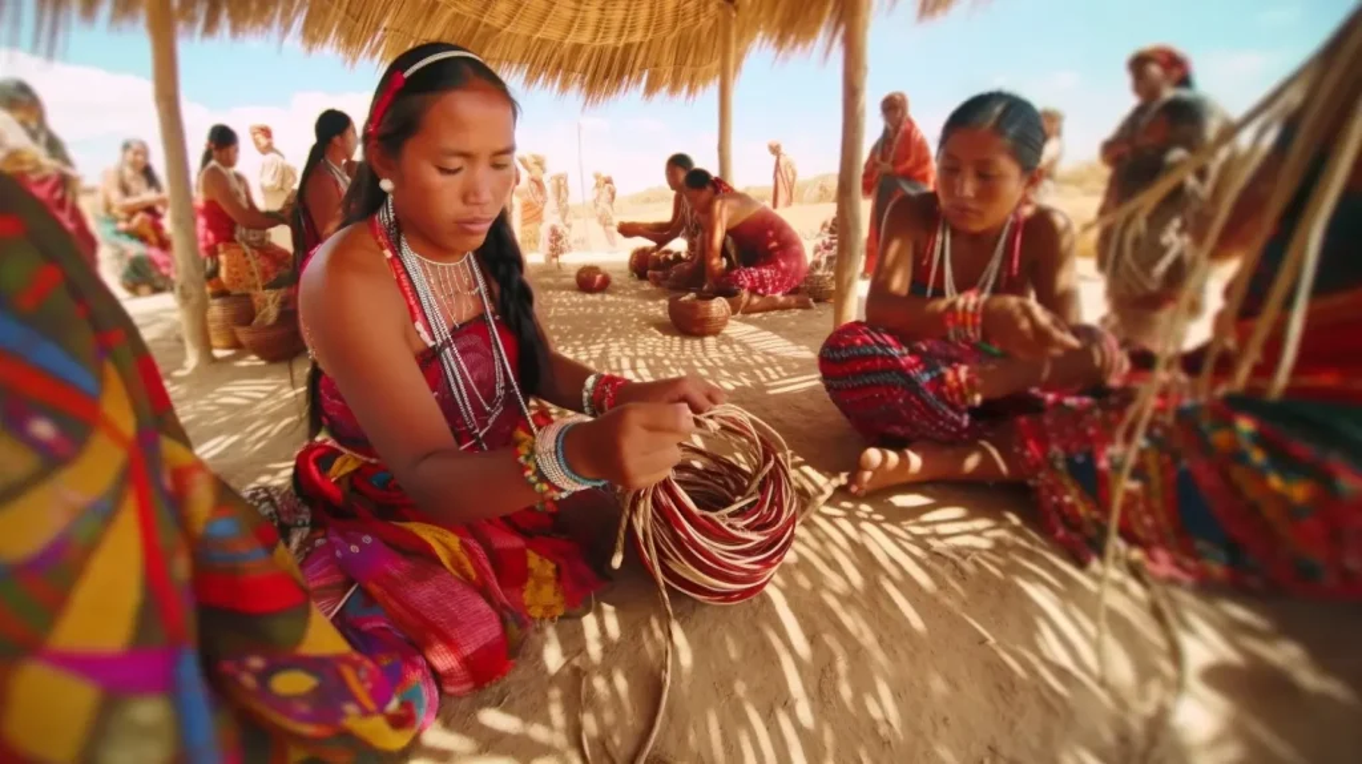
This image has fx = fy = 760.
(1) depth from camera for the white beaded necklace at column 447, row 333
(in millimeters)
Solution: Its depth is about 994 mm.
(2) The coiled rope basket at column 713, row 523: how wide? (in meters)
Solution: Around 0.212 m, I'd say.
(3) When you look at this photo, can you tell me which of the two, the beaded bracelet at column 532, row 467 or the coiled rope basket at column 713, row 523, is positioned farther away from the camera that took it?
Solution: Probably the coiled rope basket.
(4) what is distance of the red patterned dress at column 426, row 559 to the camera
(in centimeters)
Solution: It's roughly 92.6 cm from the lens.
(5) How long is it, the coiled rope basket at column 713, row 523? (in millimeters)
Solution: Somewhere around 503 mm.
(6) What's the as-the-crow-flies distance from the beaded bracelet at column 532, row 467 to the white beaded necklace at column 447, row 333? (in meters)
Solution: Best guess: 0.285 m.
